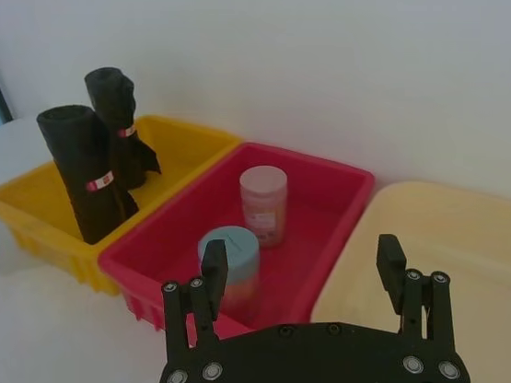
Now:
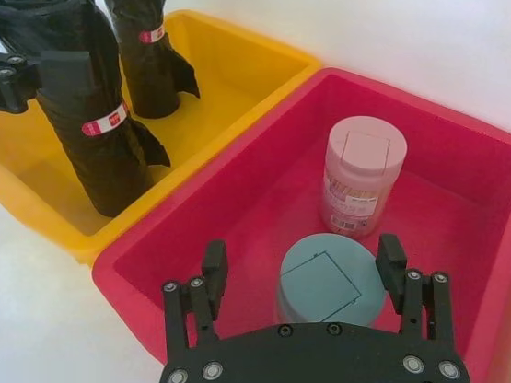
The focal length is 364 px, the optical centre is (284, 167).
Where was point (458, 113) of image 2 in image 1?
[327, 160]
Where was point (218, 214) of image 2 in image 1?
[175, 237]
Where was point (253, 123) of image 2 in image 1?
[195, 178]
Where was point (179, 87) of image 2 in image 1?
[145, 166]
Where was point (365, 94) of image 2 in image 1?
[269, 156]
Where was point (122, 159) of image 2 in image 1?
[110, 207]
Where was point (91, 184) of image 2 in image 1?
[88, 227]
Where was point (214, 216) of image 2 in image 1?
[172, 238]
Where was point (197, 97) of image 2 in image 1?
[159, 173]
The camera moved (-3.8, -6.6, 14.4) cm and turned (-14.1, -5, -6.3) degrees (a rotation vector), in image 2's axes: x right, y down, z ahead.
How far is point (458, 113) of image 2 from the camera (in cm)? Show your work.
Match in image 1: (327, 160)
Lens distortion: small
With the camera's turn undone = (327, 160) rotated by (14.1, 5, 6.3) degrees = (367, 74)
Shift in x = 367 - 458 = -91 px
Pixels from centre = 367 - 284 = 83 px
Depth = (focal length * move right - pixels from centre * move ahead) / shift = (364 * (-3.8) - 83 * 14.4) / (-91) = (-1383.2 - 1195.2) / (-91) = -2578.4 / (-91) = 28.3 cm
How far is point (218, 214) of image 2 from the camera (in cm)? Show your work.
Match in image 1: (175, 237)
Lens distortion: small
With the camera's turn undone = (175, 237) rotated by (14.1, 5, 6.3) degrees = (208, 136)
Shift in y = 136 - 214 = -78 px
Pixels from centre = 136 - 167 = -31 px
Depth = (focal length * move down - pixels from centre * move ahead) / shift = (364 * (-6.6) - (-31) * 14.4) / (-78) = (-2402.4 - (-446.4)) / (-78) = -1956 / (-78) = 25.1 cm
